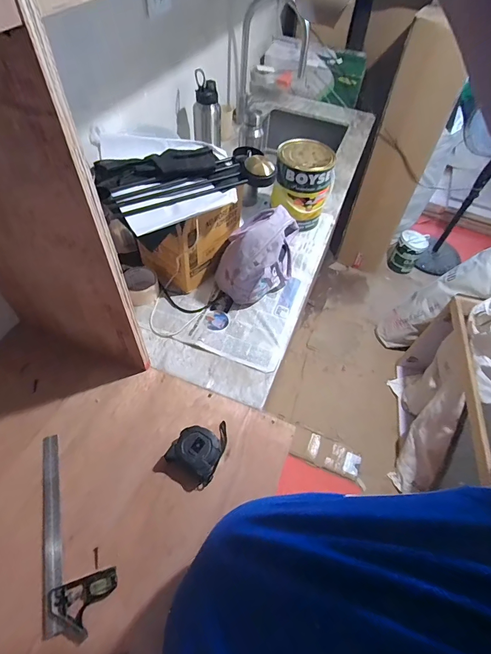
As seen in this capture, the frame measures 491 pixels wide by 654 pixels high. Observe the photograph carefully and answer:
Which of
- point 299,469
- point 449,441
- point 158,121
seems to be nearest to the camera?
point 158,121

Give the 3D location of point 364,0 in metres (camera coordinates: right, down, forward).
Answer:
(0.540, -1.484, 1.580)

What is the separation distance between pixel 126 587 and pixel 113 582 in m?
0.023

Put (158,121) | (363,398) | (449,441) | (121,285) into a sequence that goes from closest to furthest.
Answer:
(121,285) → (158,121) → (449,441) → (363,398)

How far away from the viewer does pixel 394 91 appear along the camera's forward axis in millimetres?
1523

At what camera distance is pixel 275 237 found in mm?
785

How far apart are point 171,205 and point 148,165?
0.124 m

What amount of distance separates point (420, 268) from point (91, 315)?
2.181 m

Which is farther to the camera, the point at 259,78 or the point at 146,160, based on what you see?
the point at 259,78

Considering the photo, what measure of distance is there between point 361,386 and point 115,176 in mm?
1505

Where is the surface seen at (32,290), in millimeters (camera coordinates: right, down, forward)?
(-404, -70, 657)

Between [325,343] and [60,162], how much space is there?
1.649 meters

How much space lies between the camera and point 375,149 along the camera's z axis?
1740 mm

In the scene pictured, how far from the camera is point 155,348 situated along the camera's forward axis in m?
0.802

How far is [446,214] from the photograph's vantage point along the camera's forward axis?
2456mm

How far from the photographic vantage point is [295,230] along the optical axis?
93.0 centimetres

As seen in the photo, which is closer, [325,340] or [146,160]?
[146,160]

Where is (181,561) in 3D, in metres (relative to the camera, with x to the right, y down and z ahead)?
(-0.102, 0.371, 0.550)

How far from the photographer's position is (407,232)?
2.160 meters

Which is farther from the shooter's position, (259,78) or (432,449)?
(259,78)

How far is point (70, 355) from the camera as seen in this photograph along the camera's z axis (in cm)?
73.1

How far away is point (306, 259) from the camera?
3.267 ft

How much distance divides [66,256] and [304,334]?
1.575 meters
